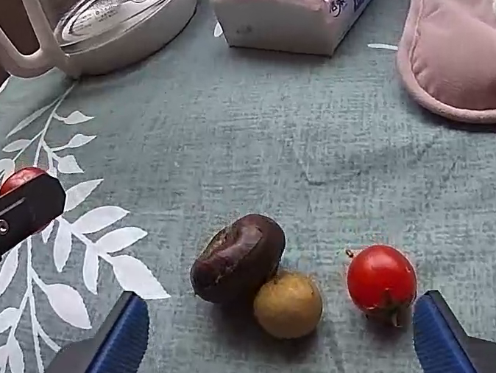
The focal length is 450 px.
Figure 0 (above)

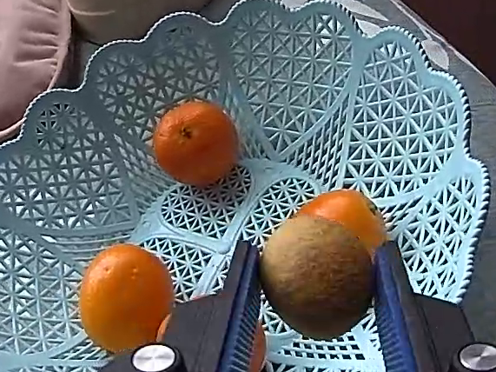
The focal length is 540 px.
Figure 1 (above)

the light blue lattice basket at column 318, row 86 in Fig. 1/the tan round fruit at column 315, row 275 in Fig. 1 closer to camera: The tan round fruit.
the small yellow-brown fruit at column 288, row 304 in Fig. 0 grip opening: 3 cm.
